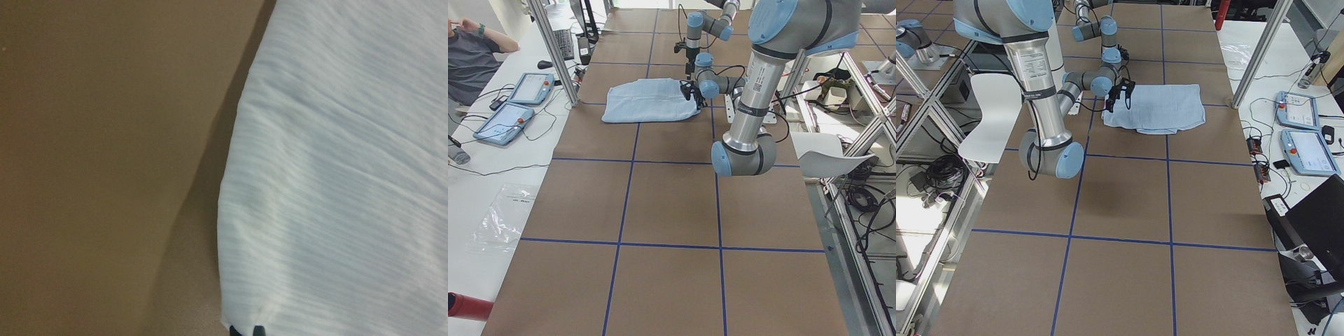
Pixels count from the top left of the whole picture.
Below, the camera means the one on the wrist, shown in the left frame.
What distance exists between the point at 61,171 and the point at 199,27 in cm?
11.0

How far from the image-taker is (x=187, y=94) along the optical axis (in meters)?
0.18

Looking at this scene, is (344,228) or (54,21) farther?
(344,228)

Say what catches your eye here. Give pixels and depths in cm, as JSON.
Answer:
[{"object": "cloth", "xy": [336, 174], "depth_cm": 19.4}]

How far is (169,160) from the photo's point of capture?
186 millimetres

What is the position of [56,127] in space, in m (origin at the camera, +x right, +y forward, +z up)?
(-0.092, 0.177, 0.023)

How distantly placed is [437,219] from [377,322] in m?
0.07

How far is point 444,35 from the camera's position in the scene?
19.9cm

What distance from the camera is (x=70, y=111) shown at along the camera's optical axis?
0.584 feet

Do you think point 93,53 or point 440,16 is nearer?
point 93,53

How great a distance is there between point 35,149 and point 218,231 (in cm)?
10.9

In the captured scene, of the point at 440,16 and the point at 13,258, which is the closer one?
the point at 13,258

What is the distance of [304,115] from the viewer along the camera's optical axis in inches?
7.43

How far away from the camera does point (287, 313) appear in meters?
0.19

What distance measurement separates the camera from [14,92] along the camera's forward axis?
174mm

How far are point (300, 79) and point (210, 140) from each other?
0.06m

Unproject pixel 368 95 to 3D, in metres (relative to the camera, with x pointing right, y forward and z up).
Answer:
(0.086, 0.194, 0.044)

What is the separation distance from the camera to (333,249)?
0.641 feet
